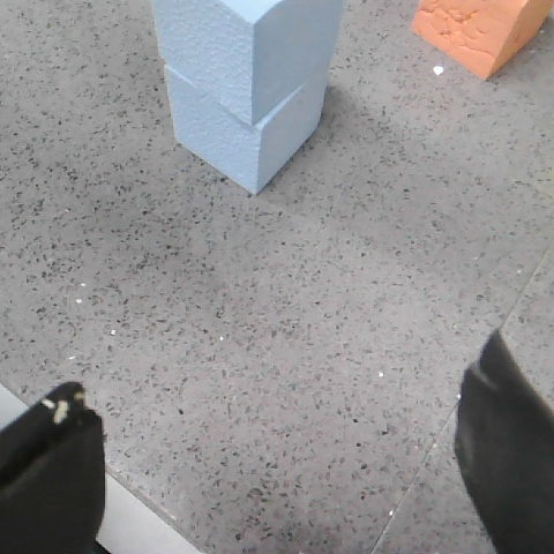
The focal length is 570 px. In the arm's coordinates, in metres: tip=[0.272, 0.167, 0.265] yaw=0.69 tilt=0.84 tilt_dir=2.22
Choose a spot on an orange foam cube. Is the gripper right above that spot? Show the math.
Orange foam cube: at (481, 34)
Where the gripper would land: (262, 496)
Error right in the image: about 0.129 m
Error up in the image: about 0.246 m
Image right, in the arm's axes = (cos(yaw), sin(yaw)) = (cos(0.69), sin(0.69)) = (0.771, 0.637)
Image up, in the arm's axes = (-sin(yaw), cos(yaw)) = (-0.637, 0.771)
Move = error right * image right + error up * image up = 0.129 * (0.771, 0.637) + 0.246 * (-0.637, 0.771) = (-0.057, 0.272) m
Goal = tip + move = (0.272, 0.167) + (-0.057, 0.272) = (0.215, 0.439) m
Distance to move = sqrt((-0.057)^2 + 0.272^2) = 0.278 m
Lined up (within 0.02 m)? 0.278 >= 0.02, so no
